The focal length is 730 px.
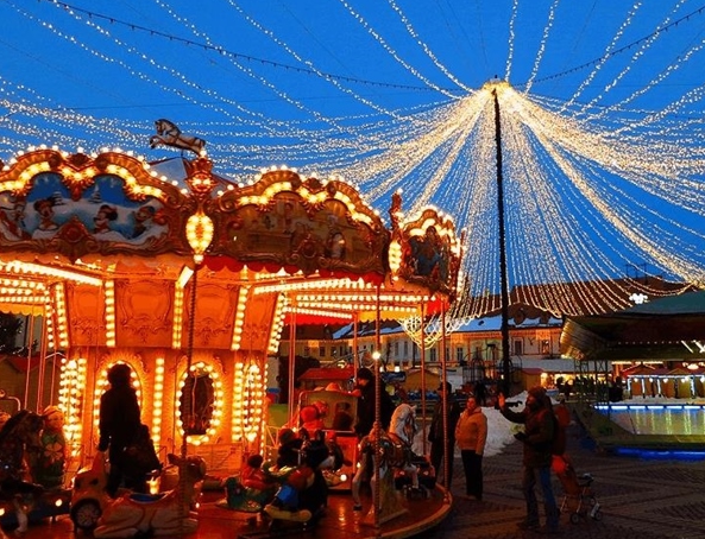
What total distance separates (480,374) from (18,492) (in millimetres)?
33916

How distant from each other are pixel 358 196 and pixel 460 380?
35.1 metres

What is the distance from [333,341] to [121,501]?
51.1 meters

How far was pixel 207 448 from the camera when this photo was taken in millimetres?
10753

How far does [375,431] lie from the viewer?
26.2 feet

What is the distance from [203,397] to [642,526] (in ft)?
20.4

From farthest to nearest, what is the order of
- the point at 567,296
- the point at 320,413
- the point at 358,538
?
the point at 567,296 > the point at 320,413 > the point at 358,538

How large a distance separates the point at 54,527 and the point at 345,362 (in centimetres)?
2754

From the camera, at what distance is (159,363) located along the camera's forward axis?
34.5ft

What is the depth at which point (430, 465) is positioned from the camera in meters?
10.6

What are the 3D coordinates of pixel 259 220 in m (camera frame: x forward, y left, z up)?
(7.77, 0.98, 0.53)

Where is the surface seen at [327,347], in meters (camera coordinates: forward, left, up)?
(59.48, 2.00, -6.31)

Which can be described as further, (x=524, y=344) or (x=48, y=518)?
(x=524, y=344)

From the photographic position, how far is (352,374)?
1998cm

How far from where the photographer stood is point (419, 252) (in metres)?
9.05

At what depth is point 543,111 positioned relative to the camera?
15028mm

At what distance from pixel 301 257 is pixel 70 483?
4659 mm

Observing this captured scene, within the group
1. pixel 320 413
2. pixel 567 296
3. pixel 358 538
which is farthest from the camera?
pixel 567 296

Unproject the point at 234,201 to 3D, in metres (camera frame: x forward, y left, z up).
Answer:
(7.66, 1.23, 0.72)

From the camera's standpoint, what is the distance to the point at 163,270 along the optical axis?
10111 millimetres

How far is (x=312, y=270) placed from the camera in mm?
8113

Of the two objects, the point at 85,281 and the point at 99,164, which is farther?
the point at 85,281

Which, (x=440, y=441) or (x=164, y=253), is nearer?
(x=164, y=253)
